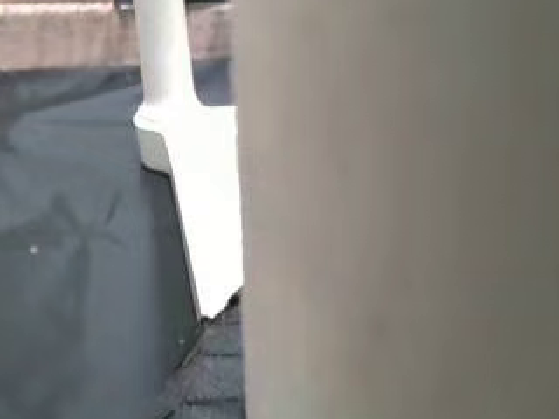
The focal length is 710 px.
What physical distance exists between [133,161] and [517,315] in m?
0.494

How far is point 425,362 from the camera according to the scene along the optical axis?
4.8cm

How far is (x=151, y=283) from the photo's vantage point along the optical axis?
0.387 metres

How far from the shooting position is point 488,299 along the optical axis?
0.148 ft

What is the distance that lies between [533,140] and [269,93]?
1.8 cm

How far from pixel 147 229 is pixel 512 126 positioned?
0.408 meters

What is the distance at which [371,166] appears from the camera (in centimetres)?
4.5

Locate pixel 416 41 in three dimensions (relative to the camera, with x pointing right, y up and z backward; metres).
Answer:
(0.008, 0.010, -0.041)

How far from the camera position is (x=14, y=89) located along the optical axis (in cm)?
66.1

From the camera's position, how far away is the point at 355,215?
1.83 inches

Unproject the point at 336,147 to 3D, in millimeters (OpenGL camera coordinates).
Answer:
(4, 4, -46)

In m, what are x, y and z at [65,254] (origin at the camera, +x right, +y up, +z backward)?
(-0.120, -0.026, -0.416)

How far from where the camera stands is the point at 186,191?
43.1 centimetres

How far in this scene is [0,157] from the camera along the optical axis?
53.1 cm

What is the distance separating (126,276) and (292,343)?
1.148 feet

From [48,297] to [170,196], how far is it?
4.75 inches

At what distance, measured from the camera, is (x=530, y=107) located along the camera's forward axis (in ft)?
0.131
